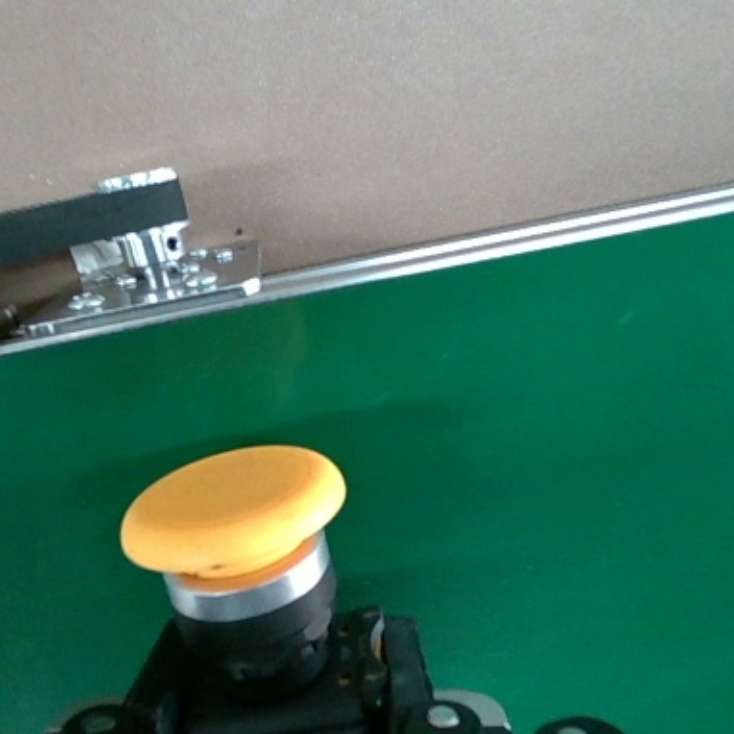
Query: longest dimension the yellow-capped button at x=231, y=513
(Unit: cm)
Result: 3.8cm
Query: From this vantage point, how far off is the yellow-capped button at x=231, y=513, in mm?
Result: 118mm
